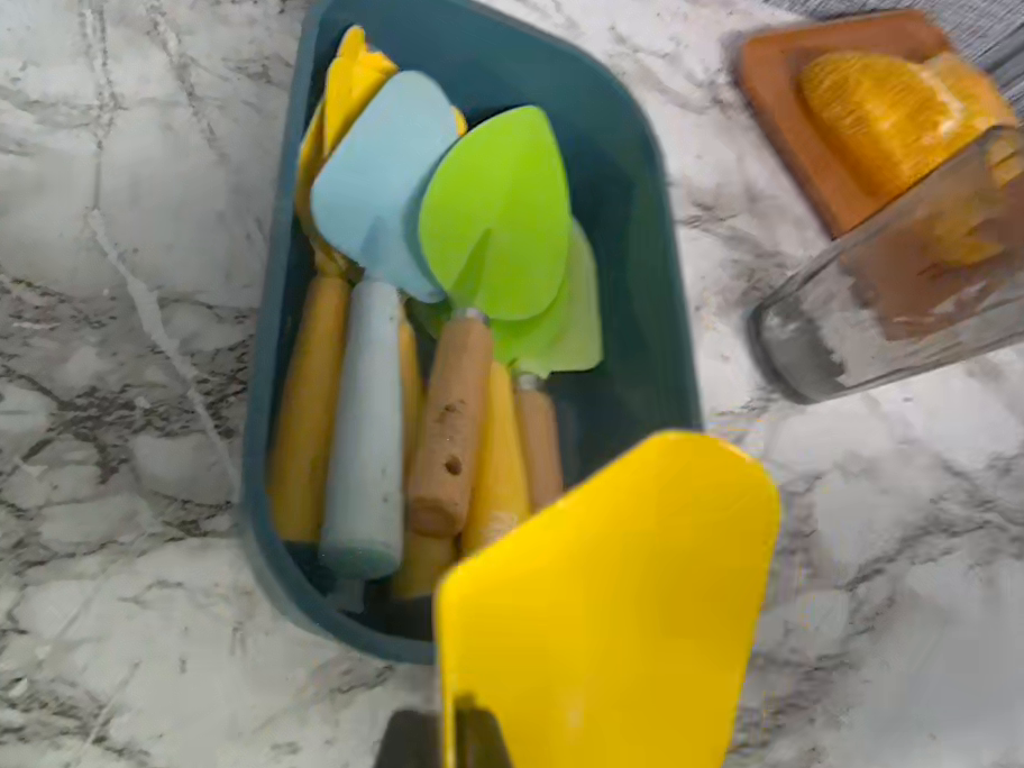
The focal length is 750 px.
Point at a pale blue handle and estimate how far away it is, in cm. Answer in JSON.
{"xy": [363, 504], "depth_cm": 22.3}
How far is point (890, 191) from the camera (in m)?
0.485
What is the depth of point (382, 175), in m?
0.297
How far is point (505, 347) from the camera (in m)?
0.306
